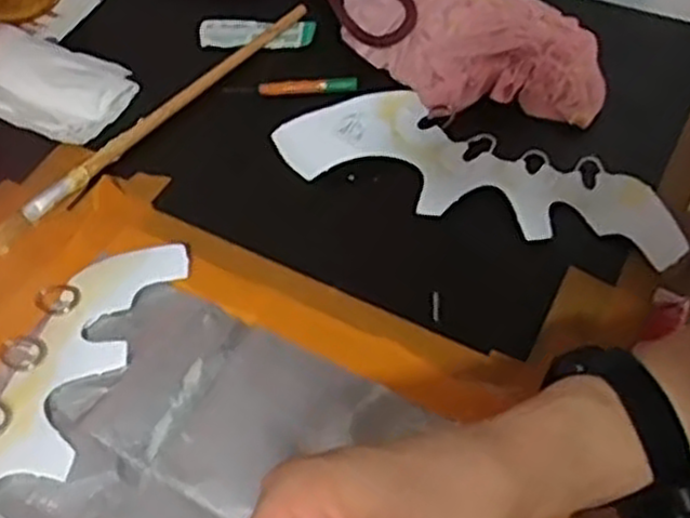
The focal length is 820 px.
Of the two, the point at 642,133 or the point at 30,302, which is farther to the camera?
the point at 642,133

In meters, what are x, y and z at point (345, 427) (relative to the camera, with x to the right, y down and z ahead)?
(0.000, 0.082, 0.406)

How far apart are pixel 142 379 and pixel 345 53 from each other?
265 millimetres

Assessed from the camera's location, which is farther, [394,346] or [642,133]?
[642,133]

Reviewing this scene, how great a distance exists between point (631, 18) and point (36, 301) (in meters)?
0.440

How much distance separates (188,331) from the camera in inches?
17.36

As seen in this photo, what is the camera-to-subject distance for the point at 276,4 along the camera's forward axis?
0.612 metres

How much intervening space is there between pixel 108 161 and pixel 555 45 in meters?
0.298

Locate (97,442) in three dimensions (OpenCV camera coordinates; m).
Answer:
(-0.123, 0.091, 0.406)

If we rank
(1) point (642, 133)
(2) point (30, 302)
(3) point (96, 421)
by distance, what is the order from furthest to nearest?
1. (1) point (642, 133)
2. (2) point (30, 302)
3. (3) point (96, 421)

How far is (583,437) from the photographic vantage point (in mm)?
308

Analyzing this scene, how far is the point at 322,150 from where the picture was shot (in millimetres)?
506

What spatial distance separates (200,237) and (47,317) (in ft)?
0.320

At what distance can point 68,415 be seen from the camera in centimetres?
41.3

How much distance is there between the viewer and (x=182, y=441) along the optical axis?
40.8 cm

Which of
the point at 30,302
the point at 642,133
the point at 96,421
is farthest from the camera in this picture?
the point at 642,133

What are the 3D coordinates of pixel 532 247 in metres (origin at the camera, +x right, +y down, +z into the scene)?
(0.106, -0.007, 0.471)

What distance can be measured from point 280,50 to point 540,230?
0.755ft

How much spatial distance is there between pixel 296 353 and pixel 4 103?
0.273 meters

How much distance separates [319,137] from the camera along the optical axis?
50.6 centimetres

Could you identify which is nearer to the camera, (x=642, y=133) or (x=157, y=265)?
(x=157, y=265)

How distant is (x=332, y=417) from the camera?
16.12 inches

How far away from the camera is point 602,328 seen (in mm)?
439
